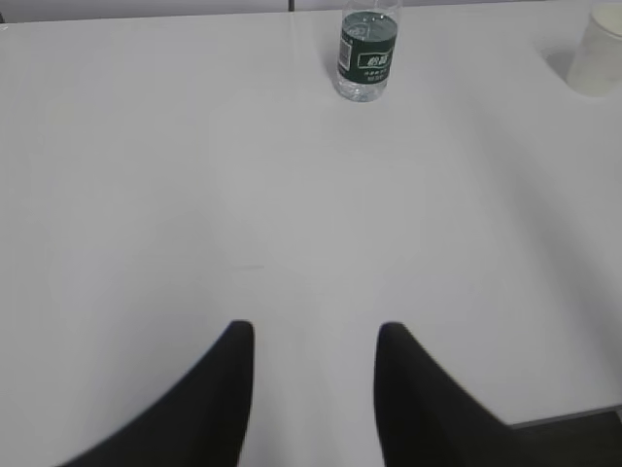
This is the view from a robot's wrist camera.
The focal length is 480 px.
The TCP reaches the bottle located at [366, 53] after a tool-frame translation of 2.1 inches right, 2.0 inches up and 17.3 inches forward.
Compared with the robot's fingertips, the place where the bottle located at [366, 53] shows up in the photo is higher.
